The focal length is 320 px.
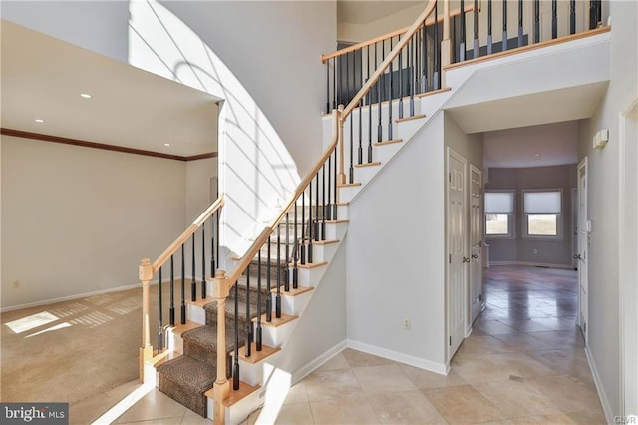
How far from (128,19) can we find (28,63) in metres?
0.83

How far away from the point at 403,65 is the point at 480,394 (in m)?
4.95

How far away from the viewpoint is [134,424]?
215cm

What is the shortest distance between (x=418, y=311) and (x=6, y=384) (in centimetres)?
360

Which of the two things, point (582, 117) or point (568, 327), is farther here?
point (568, 327)

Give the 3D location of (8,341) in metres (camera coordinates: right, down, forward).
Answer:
(-3.48, 1.45, 3.58)

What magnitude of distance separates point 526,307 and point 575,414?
3018 mm

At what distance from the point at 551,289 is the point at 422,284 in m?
4.87

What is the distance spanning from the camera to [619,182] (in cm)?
199

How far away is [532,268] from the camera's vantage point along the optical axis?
8.54m

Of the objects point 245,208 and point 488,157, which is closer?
point 245,208

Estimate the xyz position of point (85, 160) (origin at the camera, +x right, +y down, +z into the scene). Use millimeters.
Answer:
(-3924, -879, 5363)

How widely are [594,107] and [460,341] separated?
8.35 feet

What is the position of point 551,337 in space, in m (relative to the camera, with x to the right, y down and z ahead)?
(2.69, 1.45, 3.69)

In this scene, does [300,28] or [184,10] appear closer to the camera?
[184,10]

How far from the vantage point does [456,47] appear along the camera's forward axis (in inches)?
211

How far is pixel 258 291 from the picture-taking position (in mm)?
2475

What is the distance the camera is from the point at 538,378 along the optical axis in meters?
2.76

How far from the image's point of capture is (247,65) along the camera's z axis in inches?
144

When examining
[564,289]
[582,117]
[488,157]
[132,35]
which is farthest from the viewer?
[488,157]

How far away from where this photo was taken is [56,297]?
16.8 feet

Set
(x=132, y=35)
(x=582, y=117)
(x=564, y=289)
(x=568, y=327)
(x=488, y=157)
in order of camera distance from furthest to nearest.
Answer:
(x=488, y=157), (x=564, y=289), (x=568, y=327), (x=582, y=117), (x=132, y=35)

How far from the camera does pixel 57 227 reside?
508 cm
